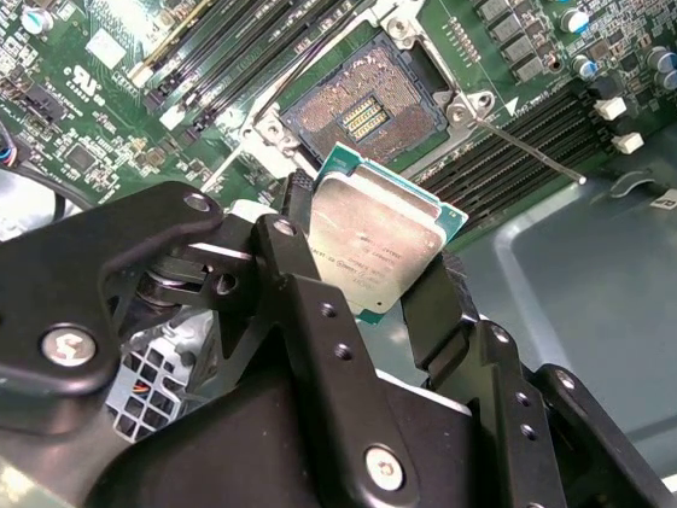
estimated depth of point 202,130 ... 0.222 meters
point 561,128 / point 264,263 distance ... 0.176 meters
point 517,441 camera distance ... 0.084 meters
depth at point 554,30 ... 0.198 meters
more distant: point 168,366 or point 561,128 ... Point 168,366
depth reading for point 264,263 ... 0.106 meters
